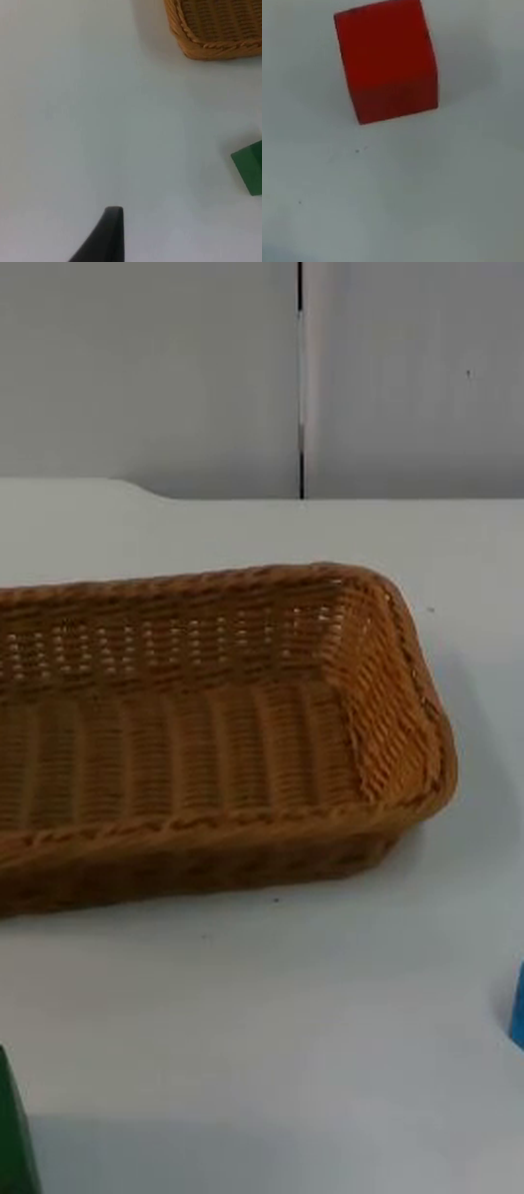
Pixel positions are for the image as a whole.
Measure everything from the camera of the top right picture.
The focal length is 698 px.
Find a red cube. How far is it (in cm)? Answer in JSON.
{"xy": [386, 57], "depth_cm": 37.4}
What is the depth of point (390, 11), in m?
0.38
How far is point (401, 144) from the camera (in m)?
0.41
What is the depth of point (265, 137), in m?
0.42
